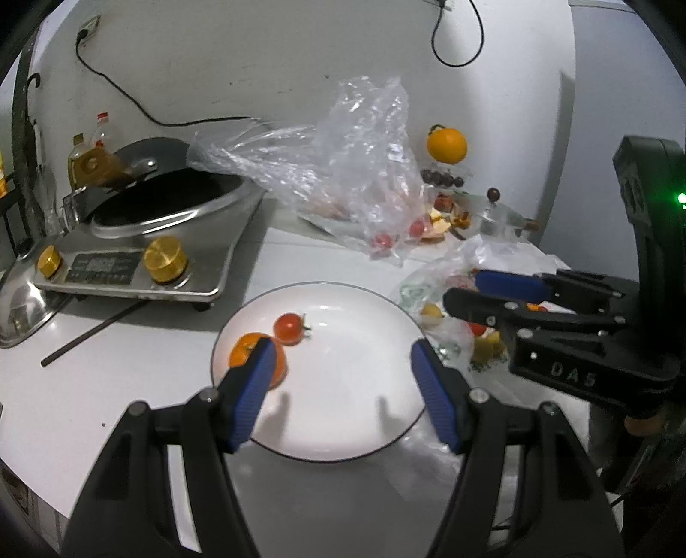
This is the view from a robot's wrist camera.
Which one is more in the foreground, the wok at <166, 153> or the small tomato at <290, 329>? the small tomato
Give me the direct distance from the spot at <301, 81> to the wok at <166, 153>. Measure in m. 0.358 m
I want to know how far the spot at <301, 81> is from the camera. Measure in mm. 484 mm
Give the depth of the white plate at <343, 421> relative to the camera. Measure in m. 0.172 m
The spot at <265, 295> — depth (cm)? 24.6 cm
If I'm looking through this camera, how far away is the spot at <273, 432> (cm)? 15.3 cm
